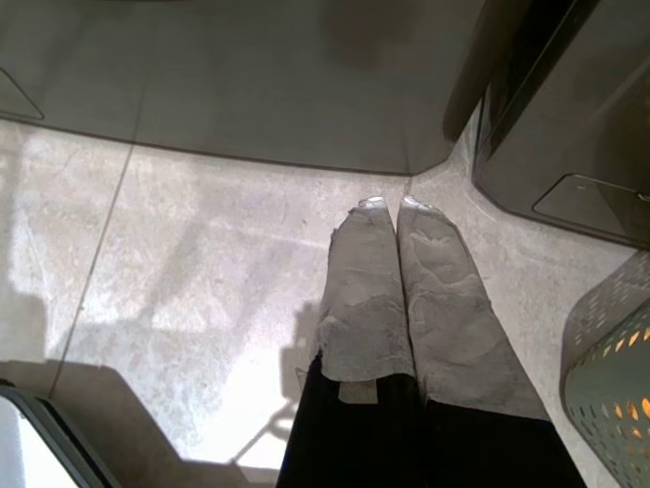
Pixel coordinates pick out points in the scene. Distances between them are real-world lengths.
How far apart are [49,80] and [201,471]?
0.42 meters

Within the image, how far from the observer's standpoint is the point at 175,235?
0.70 meters

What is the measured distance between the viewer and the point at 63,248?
2.268ft

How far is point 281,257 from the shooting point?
698 mm

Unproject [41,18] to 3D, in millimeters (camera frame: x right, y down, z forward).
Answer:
(-235, -187, 501)

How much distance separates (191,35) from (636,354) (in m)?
0.44

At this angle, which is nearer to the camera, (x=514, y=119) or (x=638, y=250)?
(x=514, y=119)

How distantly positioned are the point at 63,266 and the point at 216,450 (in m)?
0.27

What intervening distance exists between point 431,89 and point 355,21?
110 mm

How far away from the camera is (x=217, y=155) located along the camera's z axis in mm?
723

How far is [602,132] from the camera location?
0.50 metres

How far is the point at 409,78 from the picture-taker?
0.52m

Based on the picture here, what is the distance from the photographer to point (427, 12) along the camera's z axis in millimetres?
432

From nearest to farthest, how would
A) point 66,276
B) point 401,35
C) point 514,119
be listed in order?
point 401,35, point 514,119, point 66,276

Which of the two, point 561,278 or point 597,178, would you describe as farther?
point 561,278

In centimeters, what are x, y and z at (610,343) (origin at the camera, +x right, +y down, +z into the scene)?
(27.4, 9.6, 56.8)

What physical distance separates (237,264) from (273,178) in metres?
0.12

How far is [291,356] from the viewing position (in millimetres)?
664

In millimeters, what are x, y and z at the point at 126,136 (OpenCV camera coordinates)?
(-231, -125, 703)

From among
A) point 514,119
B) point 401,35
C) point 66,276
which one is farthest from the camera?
point 66,276

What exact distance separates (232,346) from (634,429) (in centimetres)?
40.2

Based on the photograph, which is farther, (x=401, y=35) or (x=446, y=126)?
(x=446, y=126)

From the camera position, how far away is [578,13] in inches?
17.08
